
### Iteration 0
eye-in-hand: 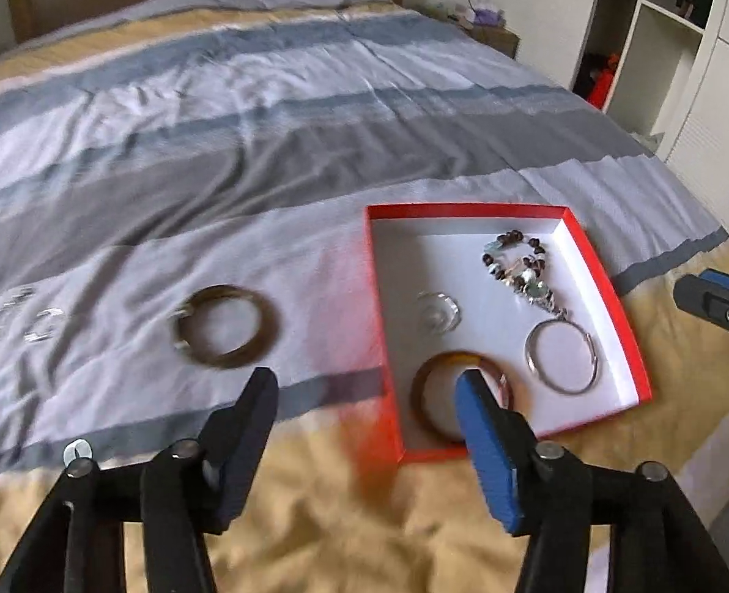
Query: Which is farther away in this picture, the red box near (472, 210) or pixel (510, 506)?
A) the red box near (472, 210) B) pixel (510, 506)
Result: A)
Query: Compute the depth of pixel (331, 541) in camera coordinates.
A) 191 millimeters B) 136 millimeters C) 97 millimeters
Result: A)

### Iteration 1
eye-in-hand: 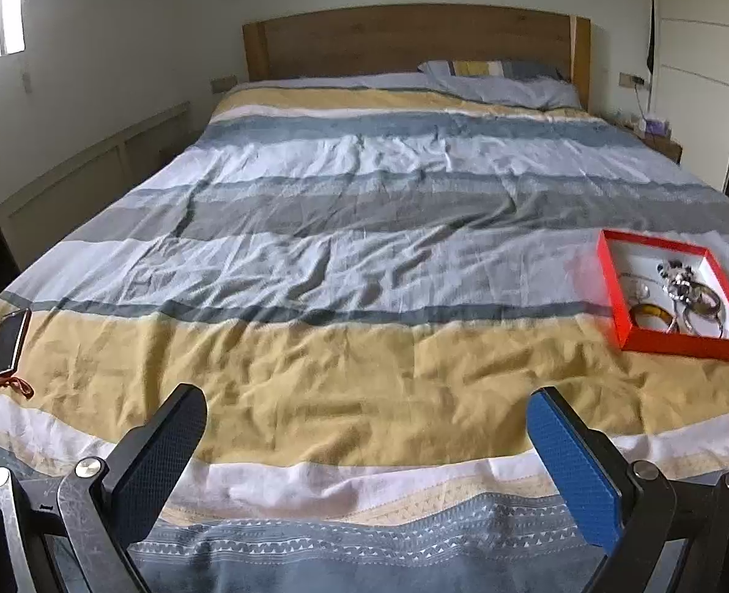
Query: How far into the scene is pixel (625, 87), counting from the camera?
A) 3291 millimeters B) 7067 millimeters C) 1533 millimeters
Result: C)
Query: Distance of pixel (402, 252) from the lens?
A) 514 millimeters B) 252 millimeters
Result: A)

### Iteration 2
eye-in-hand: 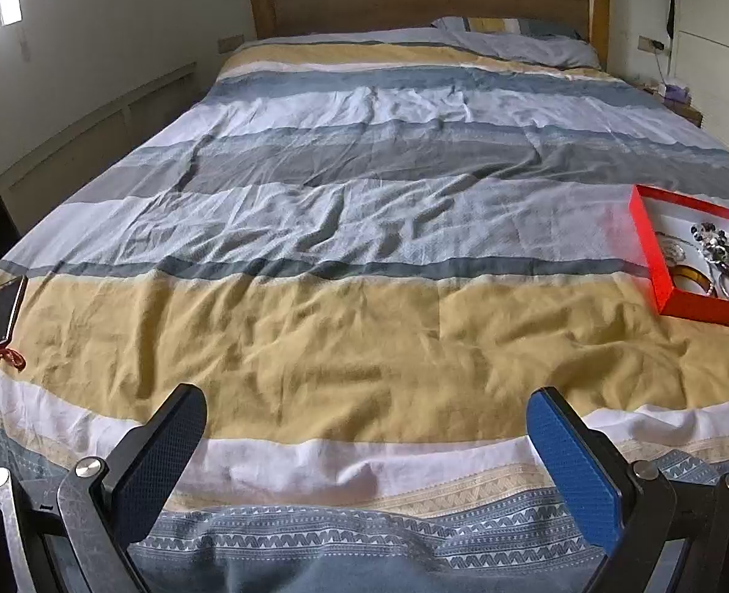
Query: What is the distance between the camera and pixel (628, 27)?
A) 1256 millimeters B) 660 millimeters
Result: A)
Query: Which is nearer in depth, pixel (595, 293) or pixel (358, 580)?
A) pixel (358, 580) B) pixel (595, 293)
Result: A)
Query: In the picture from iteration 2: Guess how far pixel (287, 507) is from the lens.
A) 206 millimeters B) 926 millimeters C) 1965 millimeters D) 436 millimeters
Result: A)
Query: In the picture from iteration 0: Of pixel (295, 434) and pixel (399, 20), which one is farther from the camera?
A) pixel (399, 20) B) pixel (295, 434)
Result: A)
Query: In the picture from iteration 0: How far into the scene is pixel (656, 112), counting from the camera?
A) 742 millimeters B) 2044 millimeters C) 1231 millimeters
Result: C)
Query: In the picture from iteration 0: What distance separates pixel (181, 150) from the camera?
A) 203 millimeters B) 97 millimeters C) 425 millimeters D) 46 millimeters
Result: C)
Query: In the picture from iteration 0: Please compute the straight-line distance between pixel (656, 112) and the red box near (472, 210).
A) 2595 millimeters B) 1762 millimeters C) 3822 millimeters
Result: B)
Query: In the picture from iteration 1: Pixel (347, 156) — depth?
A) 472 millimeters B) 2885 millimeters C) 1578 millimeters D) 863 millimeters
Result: D)
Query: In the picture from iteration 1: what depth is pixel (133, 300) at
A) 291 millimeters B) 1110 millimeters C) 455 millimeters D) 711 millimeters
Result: C)
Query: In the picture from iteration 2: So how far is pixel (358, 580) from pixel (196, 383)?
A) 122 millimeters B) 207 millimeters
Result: B)
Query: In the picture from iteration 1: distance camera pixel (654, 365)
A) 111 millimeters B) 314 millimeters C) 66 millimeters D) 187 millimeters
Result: B)
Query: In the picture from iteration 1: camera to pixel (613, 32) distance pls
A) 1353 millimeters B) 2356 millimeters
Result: A)
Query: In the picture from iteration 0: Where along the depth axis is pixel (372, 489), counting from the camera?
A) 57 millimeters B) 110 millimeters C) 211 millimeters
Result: C)
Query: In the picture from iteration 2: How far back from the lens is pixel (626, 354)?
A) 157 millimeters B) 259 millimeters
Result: B)
